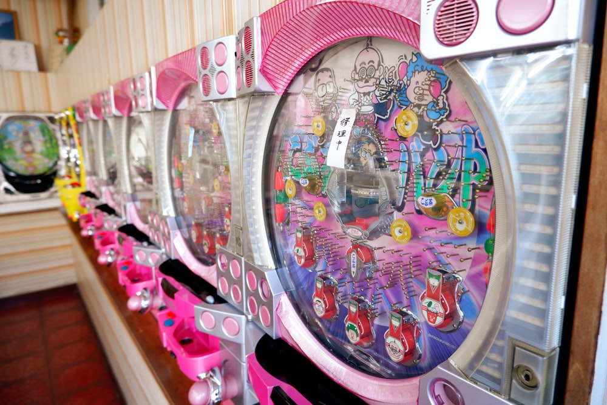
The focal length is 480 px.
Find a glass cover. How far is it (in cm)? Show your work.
Pixel: (380, 207)
Endpoints: (361, 40), (402, 377)
Apparent size = √((402 − 361)² + (377 − 40)²) = 339 px
Actual size ≈ 40.5 cm
Distance from the camera = focal length × actual size / apparent size = 480 × 40.5 / 339 = 57.3 cm
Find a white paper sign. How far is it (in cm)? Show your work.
Pixel: (340, 138)
Endpoints: (332, 166), (349, 108)
Apparent size = √((349 − 332)² + (166 − 108)²) = 60 px
Actual size ≈ 7.5 cm
Distance from the camera = focal length × actual size / apparent size = 480 × 7.5 / 60 = 60.0 cm
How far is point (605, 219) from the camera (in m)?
0.39
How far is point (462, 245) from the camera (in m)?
0.49
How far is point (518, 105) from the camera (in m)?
0.40
